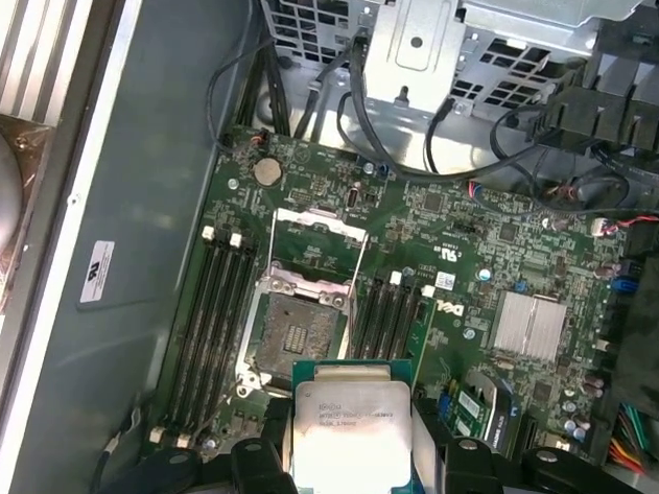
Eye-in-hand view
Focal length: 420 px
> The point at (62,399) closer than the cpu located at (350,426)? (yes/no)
no
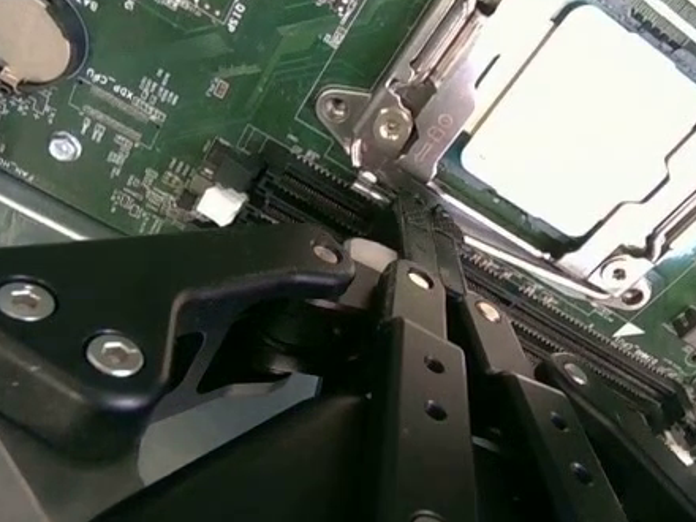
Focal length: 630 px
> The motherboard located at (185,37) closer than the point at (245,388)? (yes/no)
no
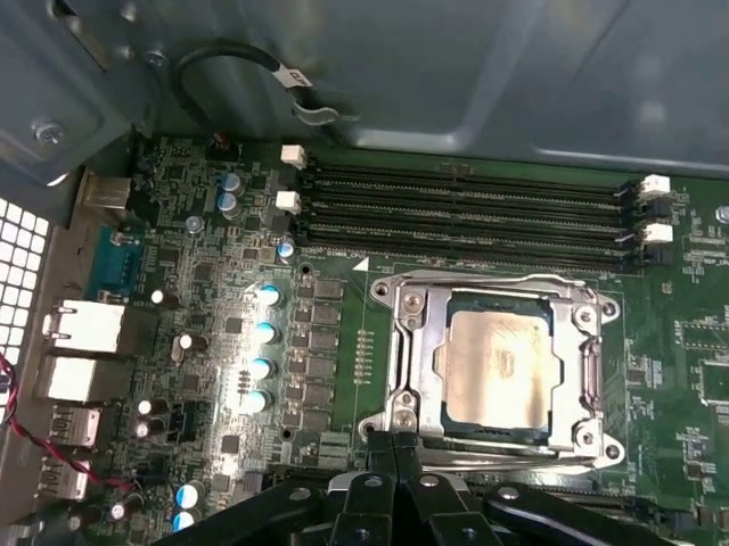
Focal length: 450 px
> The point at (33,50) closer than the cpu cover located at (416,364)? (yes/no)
yes
